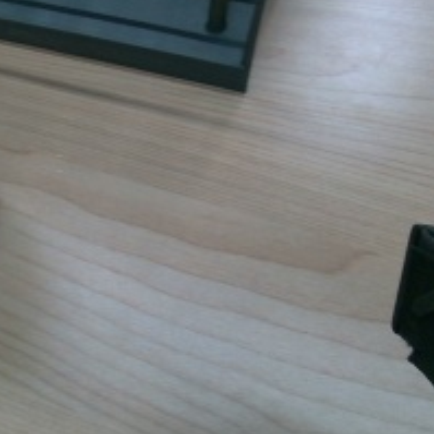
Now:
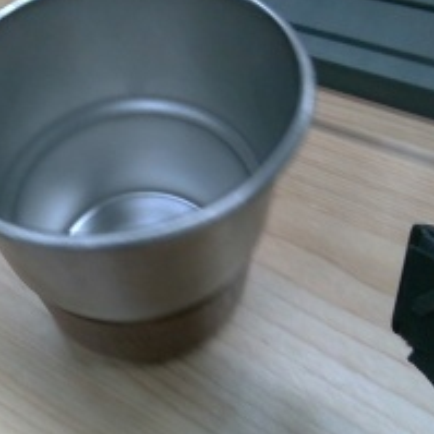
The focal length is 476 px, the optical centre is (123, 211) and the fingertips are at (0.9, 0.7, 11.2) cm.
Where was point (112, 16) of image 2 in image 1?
out of view
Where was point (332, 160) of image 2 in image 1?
[80, 117]
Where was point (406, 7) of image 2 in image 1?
out of view
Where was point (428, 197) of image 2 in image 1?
[152, 138]
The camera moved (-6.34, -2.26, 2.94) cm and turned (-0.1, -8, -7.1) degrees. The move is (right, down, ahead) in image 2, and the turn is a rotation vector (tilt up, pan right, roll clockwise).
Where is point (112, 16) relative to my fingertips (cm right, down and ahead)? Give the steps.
Match in image 1: out of view, so can't triangulate
Depth ≈ 12.5 cm
Right of the camera = (x - centre x) × depth / focal length = (112 - 123) × 12.5 / 476 = -0.3 cm
Down from the camera = (y - centre y) × depth / focal length = (16 - 211) × 12.5 / 476 = -5.1 cm
Offset = (right, down, depth) - fingertips = (-0.3, -5.1, 12.5) - (0.9, 0.7, 11.2) = (-1.2, -5.8, 1.3) cm
Between the fingers? no
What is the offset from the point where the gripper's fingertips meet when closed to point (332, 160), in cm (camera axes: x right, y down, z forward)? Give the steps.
Match in image 1: (80, 117)
Lens distortion: small
Corrected for the turn = (80, 117) rotated by (0.1, 8, 7.1) degrees = (158, 116)
Parallax in x = 158 - 332 = -174 px
Pixels from centre = 158 - 123 = 35 px
Depth = (focal length × move right - pixels from centre × move ahead) / parallax = (476 × (-6.34) - 35 × 2.94) / (-174) = (-3017.84 - 102.9) / (-174) = -3120.74 / (-174) = 17.9 cm
Right of the camera = (x - centre x) × depth / focal length = (332 - 123) × 17.9 / 476 = 7.9 cm
Down from the camera = (y - centre y) × depth / focal length = (160 - 211) × 17.9 / 476 = -1.9 cm
Offset = (right, down, depth) - fingertips = (7.9, -1.9, 17.9) - (0.9, 0.7, 11.2) = (7.0, -2.6, 6.7) cm
Between the fingers? no
